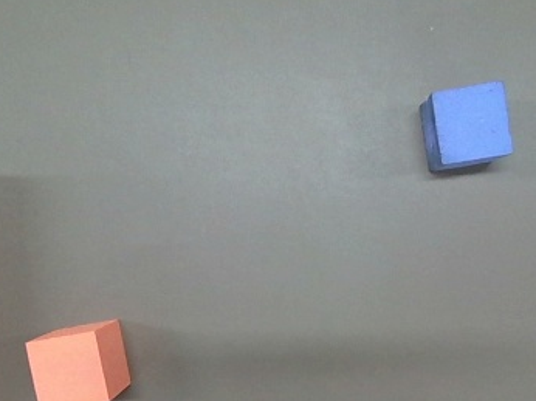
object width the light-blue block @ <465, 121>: 7 cm
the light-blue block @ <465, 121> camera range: 48 cm
